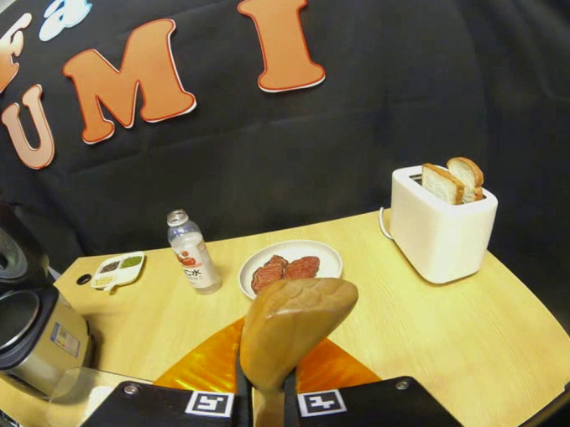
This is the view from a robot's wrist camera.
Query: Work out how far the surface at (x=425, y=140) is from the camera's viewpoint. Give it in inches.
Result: ~24.4 inches.
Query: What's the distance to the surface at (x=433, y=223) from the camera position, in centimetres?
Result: ~35.2 centimetres.
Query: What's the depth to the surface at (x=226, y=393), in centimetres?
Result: ~7.1 centimetres.
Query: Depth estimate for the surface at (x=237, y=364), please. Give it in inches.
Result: ~3.8 inches.
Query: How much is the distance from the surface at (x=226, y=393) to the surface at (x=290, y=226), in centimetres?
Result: ~66.1 centimetres.
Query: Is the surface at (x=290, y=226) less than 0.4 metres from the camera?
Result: No.
